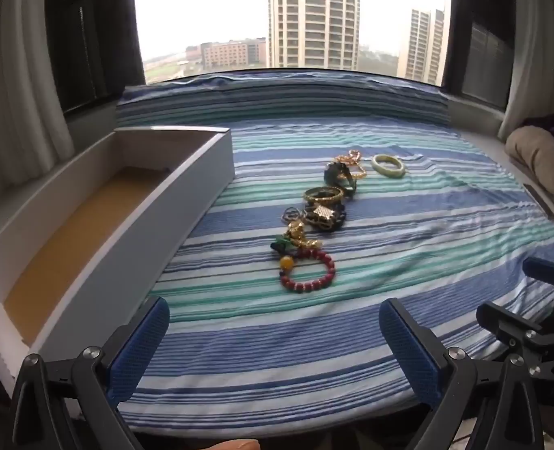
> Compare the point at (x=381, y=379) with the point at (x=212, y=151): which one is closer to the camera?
point at (x=381, y=379)
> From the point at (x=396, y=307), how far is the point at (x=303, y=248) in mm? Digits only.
239
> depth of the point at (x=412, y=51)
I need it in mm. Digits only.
763
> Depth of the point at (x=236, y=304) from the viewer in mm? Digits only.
283
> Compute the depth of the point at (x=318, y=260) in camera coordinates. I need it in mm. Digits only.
331
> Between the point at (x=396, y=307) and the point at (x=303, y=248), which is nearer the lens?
point at (x=396, y=307)
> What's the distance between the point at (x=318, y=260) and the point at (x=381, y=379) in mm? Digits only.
174
